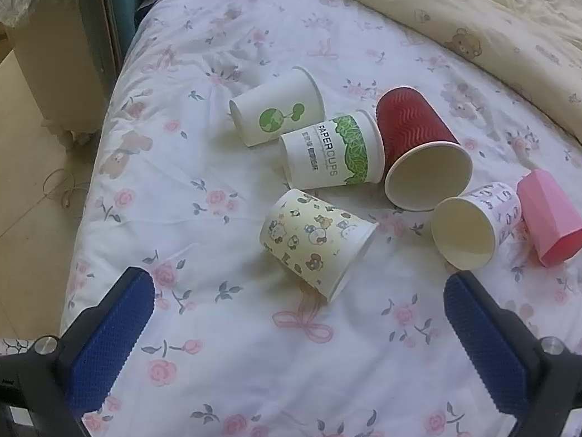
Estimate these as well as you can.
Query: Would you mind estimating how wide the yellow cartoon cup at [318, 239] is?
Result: 7.3 centimetres.
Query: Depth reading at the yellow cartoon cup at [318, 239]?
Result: 23.0 centimetres.
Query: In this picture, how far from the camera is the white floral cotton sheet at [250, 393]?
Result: 20.0 centimetres.
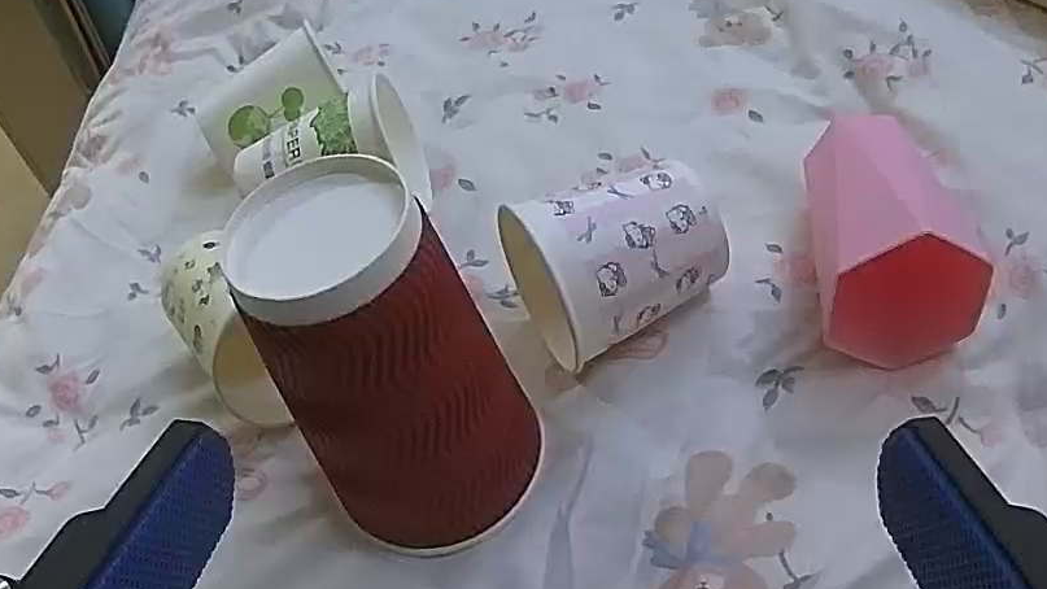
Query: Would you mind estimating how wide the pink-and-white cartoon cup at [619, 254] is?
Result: 5.5 centimetres.
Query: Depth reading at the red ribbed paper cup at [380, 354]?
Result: 21.3 centimetres.
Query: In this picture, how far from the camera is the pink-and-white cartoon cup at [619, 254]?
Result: 28.2 centimetres.
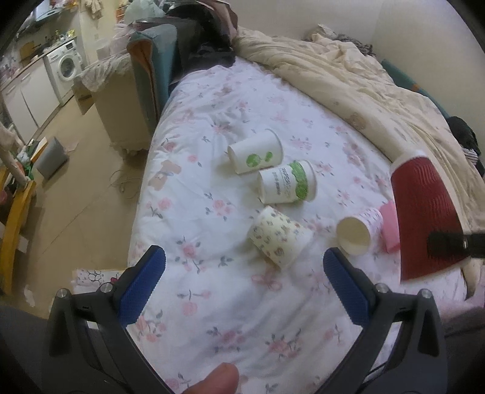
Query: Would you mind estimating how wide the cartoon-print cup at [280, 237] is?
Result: 7.0 centimetres.
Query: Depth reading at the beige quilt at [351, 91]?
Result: 46.9 centimetres.
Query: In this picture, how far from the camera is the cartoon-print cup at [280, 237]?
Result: 21.8 centimetres.
